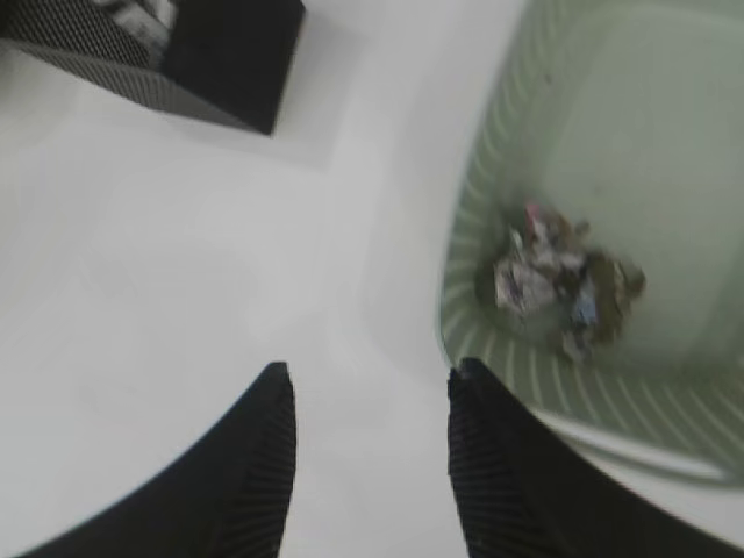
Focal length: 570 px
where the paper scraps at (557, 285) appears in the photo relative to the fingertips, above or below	above
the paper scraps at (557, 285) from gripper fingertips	166 millimeters
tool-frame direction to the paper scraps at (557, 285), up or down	down
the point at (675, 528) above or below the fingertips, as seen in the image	below
